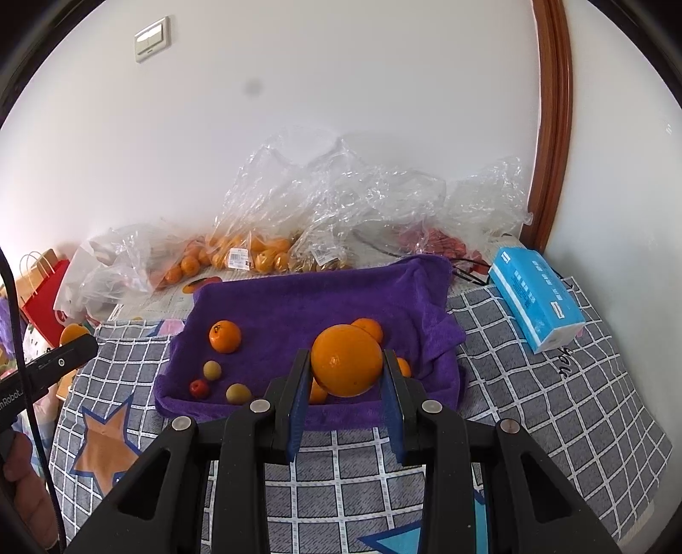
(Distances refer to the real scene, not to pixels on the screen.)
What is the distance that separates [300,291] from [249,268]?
0.121 m

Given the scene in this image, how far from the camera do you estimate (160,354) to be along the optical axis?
313 mm

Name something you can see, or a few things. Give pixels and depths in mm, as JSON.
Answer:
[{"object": "grey checked cloth", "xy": [533, 405], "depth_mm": 217}, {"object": "mandarin", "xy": [224, 336], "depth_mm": 297}, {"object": "blue tissue pack", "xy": [537, 298], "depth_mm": 266}, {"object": "small red fruit", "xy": [199, 388], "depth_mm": 255}]

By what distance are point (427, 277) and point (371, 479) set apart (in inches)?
10.61

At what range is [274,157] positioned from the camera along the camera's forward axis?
0.344 meters

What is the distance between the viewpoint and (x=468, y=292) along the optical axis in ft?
1.179

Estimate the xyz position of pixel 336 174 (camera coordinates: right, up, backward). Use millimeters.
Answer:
(-17, 192, -408)

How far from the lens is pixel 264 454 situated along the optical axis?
0.062 m

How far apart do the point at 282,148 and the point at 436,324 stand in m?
0.386

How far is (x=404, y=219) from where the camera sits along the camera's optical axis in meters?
0.356

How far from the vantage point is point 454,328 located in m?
0.268

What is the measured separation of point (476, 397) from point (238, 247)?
434 mm

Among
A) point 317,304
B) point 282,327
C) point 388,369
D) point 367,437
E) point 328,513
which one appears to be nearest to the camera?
point 388,369

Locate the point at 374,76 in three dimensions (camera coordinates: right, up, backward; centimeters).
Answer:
(4.7, 36.4, -33.5)

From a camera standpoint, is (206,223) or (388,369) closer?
(388,369)

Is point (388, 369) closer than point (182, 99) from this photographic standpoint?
Yes

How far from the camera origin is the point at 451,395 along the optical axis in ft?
0.736

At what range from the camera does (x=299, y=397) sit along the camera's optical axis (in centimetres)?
8.1
